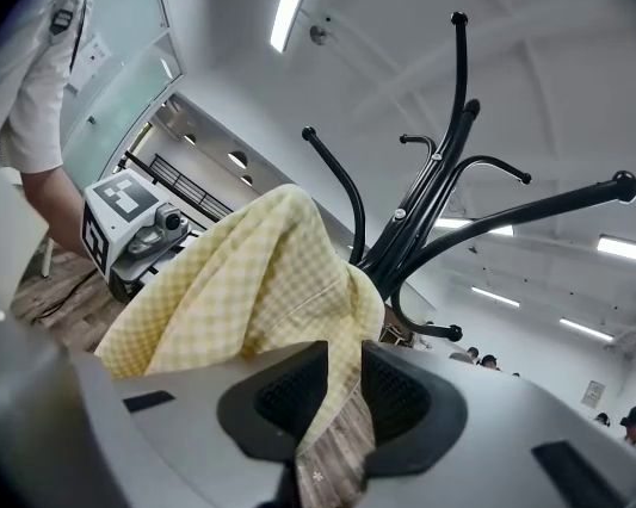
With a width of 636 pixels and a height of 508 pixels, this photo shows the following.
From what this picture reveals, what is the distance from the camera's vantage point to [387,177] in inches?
124.77

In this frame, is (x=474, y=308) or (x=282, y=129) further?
(x=474, y=308)

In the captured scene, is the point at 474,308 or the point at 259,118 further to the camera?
the point at 474,308

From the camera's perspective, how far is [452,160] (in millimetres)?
170

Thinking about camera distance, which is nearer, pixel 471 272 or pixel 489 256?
pixel 489 256

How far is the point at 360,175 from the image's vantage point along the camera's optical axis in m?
3.254

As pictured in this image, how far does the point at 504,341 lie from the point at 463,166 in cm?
543.7

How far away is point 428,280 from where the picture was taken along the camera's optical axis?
4334mm

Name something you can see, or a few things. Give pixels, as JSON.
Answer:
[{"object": "garment", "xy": [258, 274]}]

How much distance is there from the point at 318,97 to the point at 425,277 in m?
4.652

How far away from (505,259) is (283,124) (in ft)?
15.821

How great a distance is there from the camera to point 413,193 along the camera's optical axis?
17.6 centimetres

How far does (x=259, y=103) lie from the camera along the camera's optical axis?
2.390 metres

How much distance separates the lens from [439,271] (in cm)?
446.1

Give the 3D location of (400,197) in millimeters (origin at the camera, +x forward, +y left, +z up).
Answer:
(3381, -1671, 1185)

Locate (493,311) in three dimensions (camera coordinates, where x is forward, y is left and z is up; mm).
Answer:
(3268, -4498, -1536)

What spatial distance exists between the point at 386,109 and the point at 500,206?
2.301 meters

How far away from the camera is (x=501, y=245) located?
228.8 centimetres
